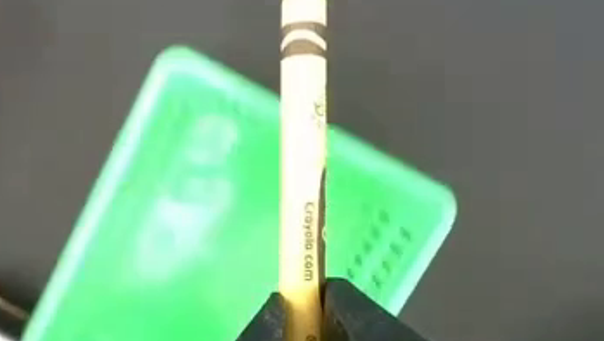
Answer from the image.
Question: The point at (x=303, y=260) and the point at (x=476, y=108): how much farther off is the second one? (in centimetres)
Answer: That's about 14.7cm.

Question: The point at (x=182, y=78) and the point at (x=68, y=47): how much farther off is the second one? (in centimetres)
Answer: That's about 4.6cm.

Question: How long would a straight line from the point at (x=182, y=78) to the point at (x=514, y=205) be? (in centimetres)
Answer: About 15.7cm, straight-line.

Question: In the actual world, the point at (x=303, y=260) is how far from the point at (x=476, y=108)? (in centimetres)
Answer: It comes to 16.9cm.

Question: From the point at (x=125, y=16), how far is the point at (x=68, y=47)? (in centimetres)
Answer: About 2.9cm, straight-line.

Question: How far is the point at (x=139, y=2) from me, looking through this camera? (in centimetres)
Answer: Around 23.6cm.

Question: What is the distance between the camera and the point at (x=514, y=205)? (in centimetres)
Answer: 25.8cm, roughly.

